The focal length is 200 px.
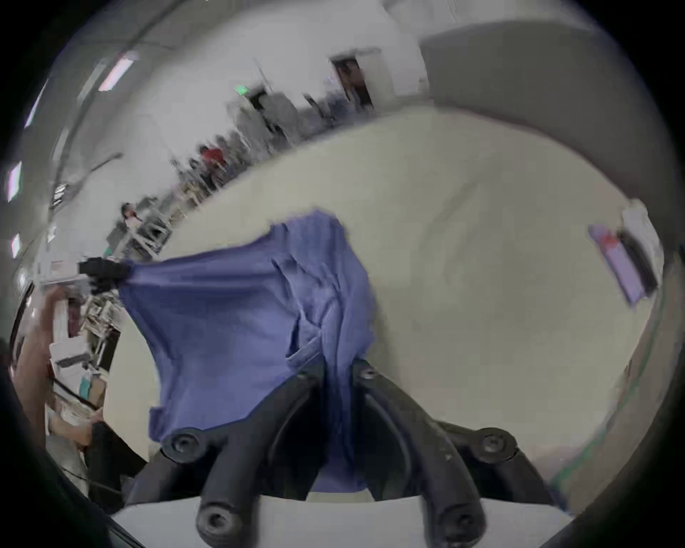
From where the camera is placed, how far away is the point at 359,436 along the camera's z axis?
73 mm

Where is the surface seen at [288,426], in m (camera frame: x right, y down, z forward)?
(-0.019, 0.054, 0.057)

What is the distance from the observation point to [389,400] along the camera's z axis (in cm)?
6.8

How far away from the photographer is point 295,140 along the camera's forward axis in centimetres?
253.6

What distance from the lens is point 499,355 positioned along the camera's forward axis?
0.542 feet

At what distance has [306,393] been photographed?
0.247 ft

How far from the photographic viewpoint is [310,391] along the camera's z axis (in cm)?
7.7

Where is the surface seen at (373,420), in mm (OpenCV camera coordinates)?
(12, 58, 66)

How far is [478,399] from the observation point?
0.149 metres

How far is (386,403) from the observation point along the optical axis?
2.62 inches

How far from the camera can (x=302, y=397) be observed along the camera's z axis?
0.238 feet
